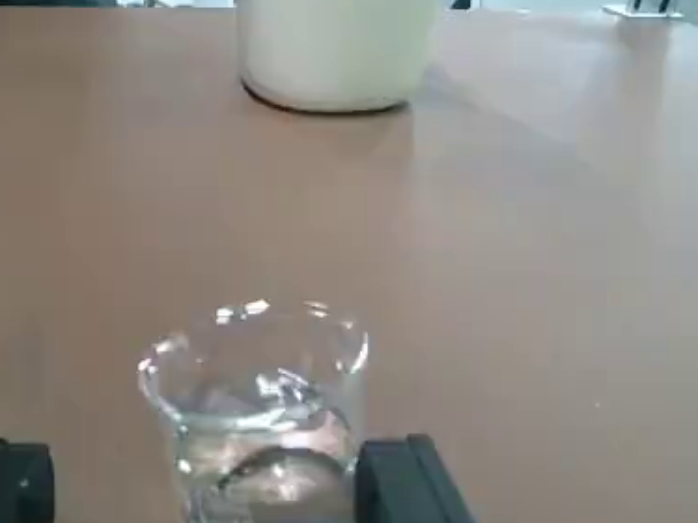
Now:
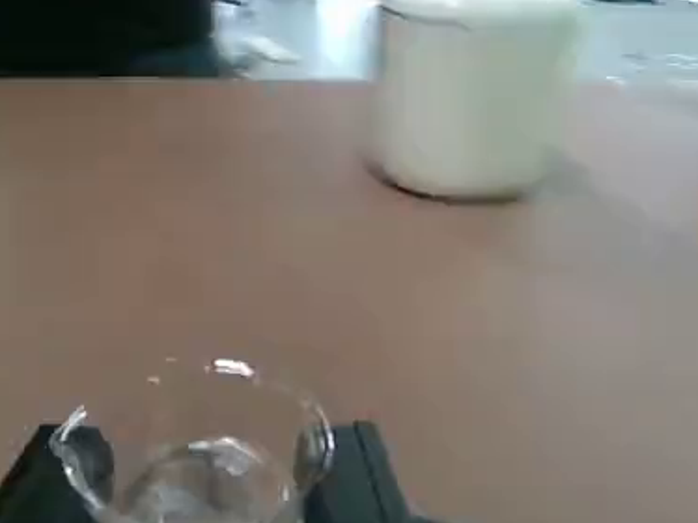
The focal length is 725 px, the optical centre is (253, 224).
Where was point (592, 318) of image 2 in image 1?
[458, 220]
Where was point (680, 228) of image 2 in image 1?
[555, 136]
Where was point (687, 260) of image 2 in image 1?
[560, 165]
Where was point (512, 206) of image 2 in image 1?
[385, 119]
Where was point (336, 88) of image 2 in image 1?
[214, 16]
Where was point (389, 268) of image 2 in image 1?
[244, 178]
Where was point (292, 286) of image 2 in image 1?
[132, 199]
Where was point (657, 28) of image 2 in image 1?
out of view
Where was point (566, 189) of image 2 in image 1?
[443, 103]
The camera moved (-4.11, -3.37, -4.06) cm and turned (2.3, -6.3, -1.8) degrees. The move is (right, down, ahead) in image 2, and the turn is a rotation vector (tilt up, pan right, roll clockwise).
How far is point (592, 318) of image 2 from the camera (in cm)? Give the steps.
Same point in image 1: (458, 220)
Lens distortion: small
Without the rotation = (458, 220) rotated by (-2.3, 6.3, 1.8) degrees = (547, 258)
Shift in y = 258 - 318 = -60 px
Pixels from centre = 258 - 224 = 34 px
Depth = (focal length * move down - pixels from centre * move ahead) / shift = (725 * (-3.37) - 34 * (-4.06)) / (-60) = (-2443.25 - (-138.04)) / (-60) = -2305.21 / (-60) = 38.4 cm
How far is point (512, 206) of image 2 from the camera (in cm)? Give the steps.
Same point in image 1: (385, 119)
Lens distortion: small
Without the rotation = (385, 119) rotated by (-2.3, 6.3, 1.8) degrees = (471, 152)
Shift in y = 152 - 206 = -54 px
Pixels from centre = 152 - 224 = -72 px
Depth = (focal length * move down - pixels from centre * move ahead) / shift = (725 * (-3.37) - (-72) * (-4.06)) / (-54) = (-2443.25 - 292.32) / (-54) = -2735.57 / (-54) = 50.7 cm
